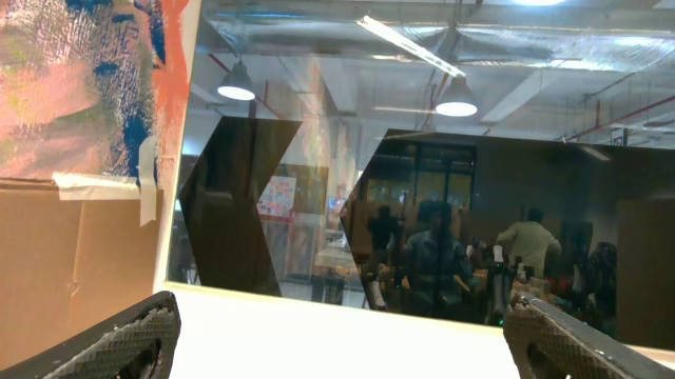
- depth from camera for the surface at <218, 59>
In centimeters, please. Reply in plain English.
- Looking through the camera, the surface at <218, 59> is about 84 centimeters away.
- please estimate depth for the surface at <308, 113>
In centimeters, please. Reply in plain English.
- The camera depth at the surface at <308, 113> is 81 centimeters.
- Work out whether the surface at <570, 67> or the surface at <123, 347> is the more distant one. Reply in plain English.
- Ranking the surface at <570, 67> and the surface at <123, 347> by depth, the farther comes out as the surface at <570, 67>.
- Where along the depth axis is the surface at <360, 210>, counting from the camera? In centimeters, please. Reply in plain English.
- The surface at <360, 210> sits 79 centimeters from the camera.
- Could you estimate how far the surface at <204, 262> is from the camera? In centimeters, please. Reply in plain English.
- Looking through the camera, the surface at <204, 262> is about 83 centimeters away.
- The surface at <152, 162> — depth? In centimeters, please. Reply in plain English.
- The depth of the surface at <152, 162> is 76 centimeters.
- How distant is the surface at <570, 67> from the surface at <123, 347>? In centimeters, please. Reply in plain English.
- Between the surface at <123, 347> and the surface at <570, 67>, the distance is 93 centimeters.
